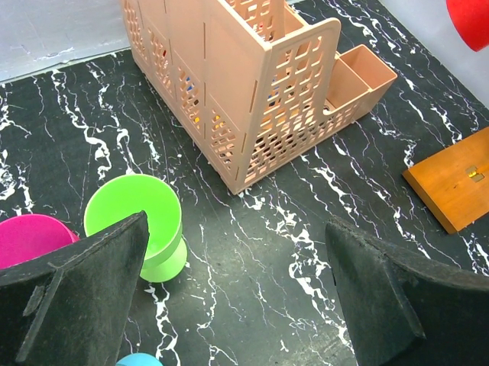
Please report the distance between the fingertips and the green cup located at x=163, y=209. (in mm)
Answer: Something like 163 mm.
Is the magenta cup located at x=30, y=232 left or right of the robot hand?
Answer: Going by the photo, left.
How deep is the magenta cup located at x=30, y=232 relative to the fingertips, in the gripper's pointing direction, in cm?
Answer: 5.2 cm from the fingertips.
